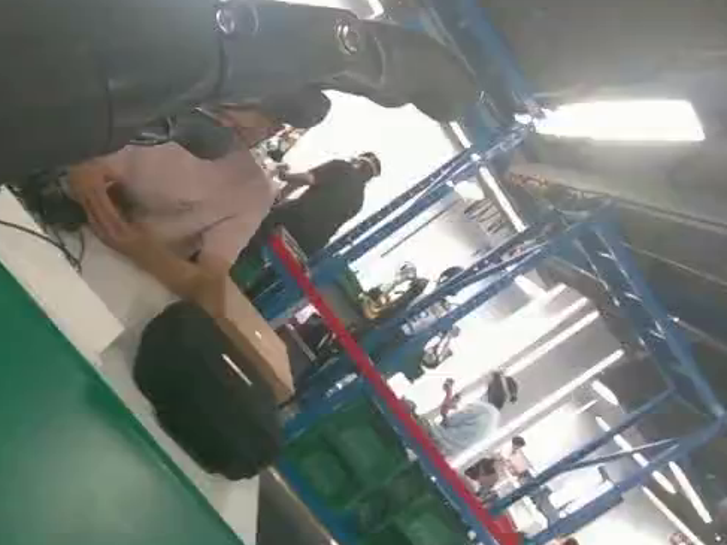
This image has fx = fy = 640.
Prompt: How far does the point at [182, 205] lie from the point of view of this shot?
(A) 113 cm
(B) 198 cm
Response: (A)

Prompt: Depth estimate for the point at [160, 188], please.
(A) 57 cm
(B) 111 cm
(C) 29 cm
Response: (B)

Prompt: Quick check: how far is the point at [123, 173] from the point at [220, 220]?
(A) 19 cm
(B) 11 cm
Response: (A)

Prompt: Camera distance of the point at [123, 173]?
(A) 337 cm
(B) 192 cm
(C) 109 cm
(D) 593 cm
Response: (C)

